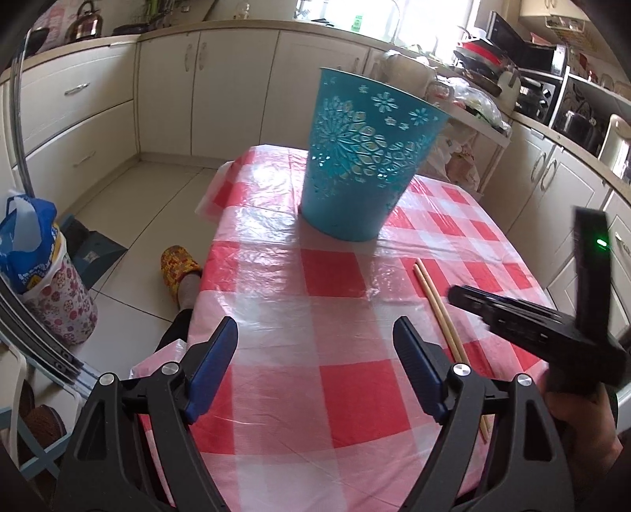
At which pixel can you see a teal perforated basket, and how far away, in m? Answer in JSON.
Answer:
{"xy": [371, 158], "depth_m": 0.186}

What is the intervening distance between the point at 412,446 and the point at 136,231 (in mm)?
1013

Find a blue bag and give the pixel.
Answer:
(36, 268)

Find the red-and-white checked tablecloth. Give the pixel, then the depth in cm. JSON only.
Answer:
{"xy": [316, 295], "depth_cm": 19.4}

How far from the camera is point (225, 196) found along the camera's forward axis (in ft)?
1.488

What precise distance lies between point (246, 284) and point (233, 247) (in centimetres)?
4.4

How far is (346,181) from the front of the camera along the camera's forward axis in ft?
0.685

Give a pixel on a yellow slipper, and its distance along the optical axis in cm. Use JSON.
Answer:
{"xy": [178, 268], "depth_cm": 57.0}

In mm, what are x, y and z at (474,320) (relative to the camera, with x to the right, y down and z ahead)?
(171, 69, 212)

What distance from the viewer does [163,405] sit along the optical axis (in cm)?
5.2

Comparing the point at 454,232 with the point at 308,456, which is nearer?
the point at 308,456

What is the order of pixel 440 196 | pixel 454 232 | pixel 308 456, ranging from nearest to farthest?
1. pixel 308 456
2. pixel 454 232
3. pixel 440 196

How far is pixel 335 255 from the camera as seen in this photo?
0.236 meters

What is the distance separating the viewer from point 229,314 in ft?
0.528

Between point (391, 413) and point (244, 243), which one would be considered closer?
point (391, 413)

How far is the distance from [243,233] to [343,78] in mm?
167

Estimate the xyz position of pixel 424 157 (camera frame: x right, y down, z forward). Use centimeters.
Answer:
(10.5, -9.3, 20.1)

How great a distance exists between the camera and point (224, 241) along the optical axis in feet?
0.698

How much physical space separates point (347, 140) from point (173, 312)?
0.641 m

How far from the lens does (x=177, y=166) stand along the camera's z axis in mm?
1122

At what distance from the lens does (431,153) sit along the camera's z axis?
748mm
